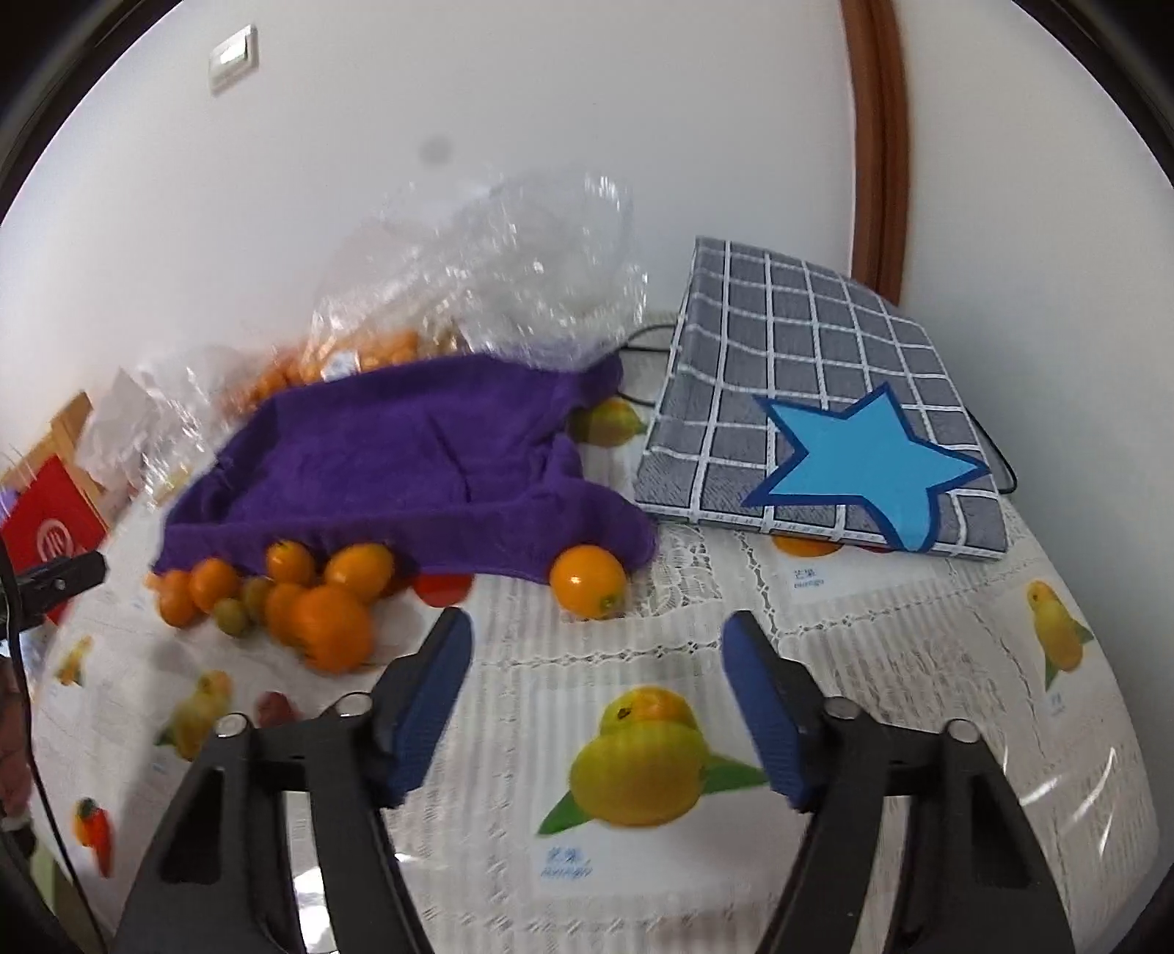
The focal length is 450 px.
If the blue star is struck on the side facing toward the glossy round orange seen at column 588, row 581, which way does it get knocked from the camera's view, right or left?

right

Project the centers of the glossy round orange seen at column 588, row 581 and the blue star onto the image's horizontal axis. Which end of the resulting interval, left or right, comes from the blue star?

right

